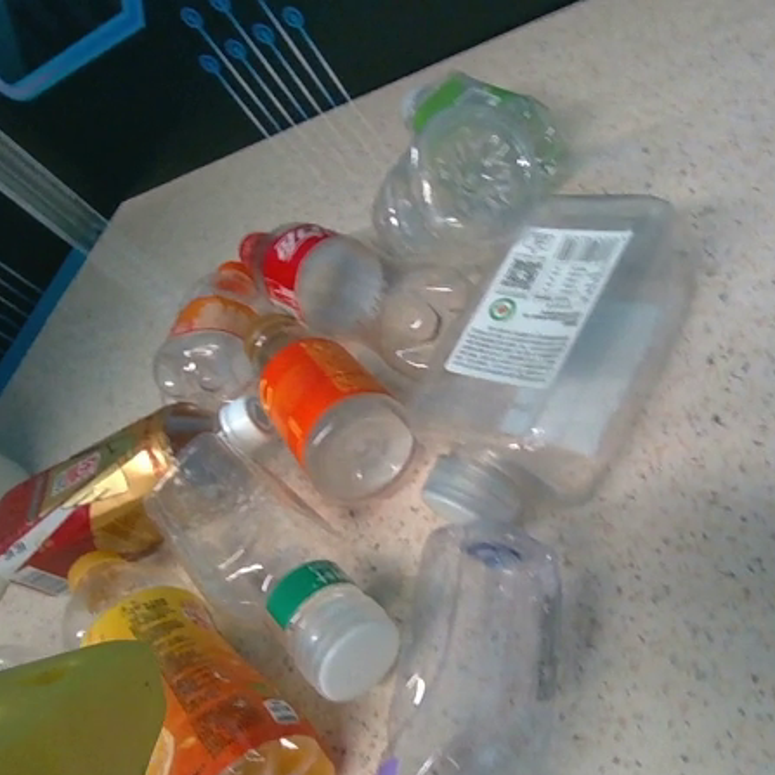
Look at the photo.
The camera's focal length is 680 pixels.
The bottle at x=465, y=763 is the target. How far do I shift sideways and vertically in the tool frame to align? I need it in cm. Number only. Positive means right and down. [-0.8, +13.5]
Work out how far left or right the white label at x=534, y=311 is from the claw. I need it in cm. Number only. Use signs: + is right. +2.0
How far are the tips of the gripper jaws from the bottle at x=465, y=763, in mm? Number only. 162
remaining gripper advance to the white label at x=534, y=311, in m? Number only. 0.221
